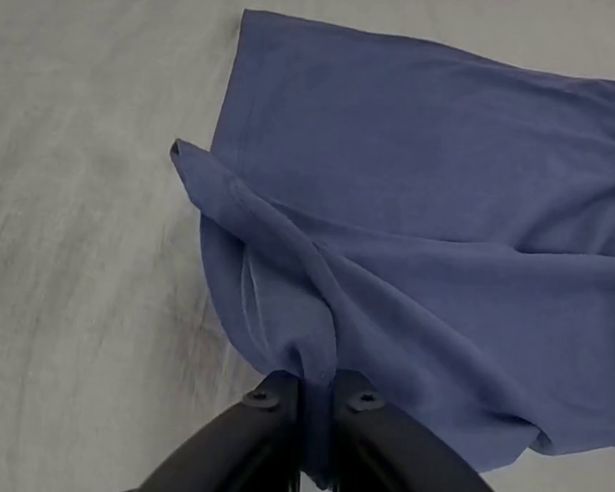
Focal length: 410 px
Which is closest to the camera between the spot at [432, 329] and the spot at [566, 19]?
the spot at [432, 329]
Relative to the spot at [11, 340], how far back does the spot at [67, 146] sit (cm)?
about 5.8 cm
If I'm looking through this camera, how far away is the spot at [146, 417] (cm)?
about 16.6 cm
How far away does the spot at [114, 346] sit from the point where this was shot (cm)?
about 17.8 cm
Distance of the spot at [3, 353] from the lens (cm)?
about 16.5 cm
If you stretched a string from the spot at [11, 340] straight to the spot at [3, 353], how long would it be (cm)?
about 0.8 cm
